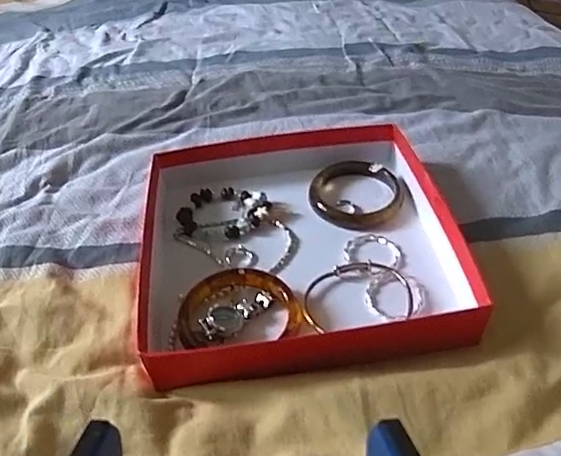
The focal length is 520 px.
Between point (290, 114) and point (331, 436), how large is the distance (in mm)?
371

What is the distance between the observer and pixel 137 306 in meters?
0.285

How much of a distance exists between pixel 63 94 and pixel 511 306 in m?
0.601

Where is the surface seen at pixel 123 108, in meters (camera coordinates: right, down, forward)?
(-0.185, -0.147, 0.582)

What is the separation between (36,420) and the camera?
24.9cm

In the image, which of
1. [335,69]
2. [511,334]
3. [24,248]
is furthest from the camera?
[335,69]

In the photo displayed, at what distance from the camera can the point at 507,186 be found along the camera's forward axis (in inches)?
16.20

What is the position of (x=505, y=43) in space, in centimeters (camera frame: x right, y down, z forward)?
(37.2, -31.2, 75.4)

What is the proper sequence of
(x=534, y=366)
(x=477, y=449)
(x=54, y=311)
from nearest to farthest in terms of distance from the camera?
(x=477, y=449) < (x=534, y=366) < (x=54, y=311)

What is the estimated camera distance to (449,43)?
2.445 feet

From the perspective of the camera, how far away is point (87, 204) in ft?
1.392

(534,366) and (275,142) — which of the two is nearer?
(534,366)

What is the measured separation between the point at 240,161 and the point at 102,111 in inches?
9.87

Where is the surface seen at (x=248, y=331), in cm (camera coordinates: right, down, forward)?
(-2.0, 6.3, 31.1)

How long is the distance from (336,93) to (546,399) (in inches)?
16.32

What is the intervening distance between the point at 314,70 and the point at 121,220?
1.173 feet

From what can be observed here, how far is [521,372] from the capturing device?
26.3 cm

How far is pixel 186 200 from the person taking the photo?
413mm

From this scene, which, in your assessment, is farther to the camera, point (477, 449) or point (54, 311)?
point (54, 311)

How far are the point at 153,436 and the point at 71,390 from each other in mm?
59

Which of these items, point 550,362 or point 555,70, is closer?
point 550,362

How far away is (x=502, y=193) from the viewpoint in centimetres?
40.4

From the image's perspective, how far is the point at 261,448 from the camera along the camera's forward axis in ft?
0.804
